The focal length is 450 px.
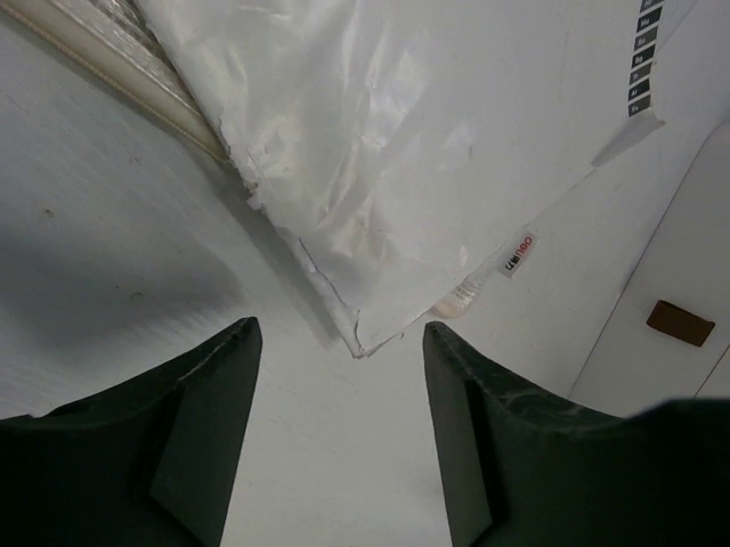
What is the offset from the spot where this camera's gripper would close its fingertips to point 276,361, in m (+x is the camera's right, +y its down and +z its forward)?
(-0.027, 0.017, 0.031)

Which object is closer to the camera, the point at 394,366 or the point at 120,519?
the point at 120,519

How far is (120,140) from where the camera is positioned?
114mm

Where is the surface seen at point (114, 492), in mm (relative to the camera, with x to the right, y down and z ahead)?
(-34, 30, 62)

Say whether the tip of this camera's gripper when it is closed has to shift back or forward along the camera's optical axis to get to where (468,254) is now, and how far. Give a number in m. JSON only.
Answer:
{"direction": "forward", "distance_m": 0.044}

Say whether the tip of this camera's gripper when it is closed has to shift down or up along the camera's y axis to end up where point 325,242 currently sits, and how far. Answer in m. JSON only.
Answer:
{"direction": "up", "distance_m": 0.029}

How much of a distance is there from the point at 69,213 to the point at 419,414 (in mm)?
211

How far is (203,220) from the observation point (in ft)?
0.447

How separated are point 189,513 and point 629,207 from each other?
0.309 metres

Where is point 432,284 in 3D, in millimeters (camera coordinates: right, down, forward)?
(32, 3, 189)

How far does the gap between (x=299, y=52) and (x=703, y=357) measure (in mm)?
347

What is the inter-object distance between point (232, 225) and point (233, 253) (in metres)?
0.010

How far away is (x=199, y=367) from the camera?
98 millimetres

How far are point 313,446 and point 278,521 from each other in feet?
0.174

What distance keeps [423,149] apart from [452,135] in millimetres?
13

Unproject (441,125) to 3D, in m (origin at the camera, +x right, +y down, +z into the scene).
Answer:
(0.030, -0.053, 0.155)

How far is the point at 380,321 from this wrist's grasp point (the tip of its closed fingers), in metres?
0.035

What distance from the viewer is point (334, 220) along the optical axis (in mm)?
148

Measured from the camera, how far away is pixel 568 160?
20.3cm

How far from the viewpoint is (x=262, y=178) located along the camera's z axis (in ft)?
0.422

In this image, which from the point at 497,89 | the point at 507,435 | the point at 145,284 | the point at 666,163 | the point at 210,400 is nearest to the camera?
the point at 507,435

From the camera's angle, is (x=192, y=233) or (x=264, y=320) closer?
(x=192, y=233)

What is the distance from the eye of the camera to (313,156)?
0.134 metres

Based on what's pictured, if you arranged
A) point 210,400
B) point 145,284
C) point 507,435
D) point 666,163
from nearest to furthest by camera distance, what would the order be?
point 507,435, point 210,400, point 145,284, point 666,163

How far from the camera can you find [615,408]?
1.213 ft

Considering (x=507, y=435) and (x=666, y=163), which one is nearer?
(x=507, y=435)

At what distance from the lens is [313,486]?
239 millimetres
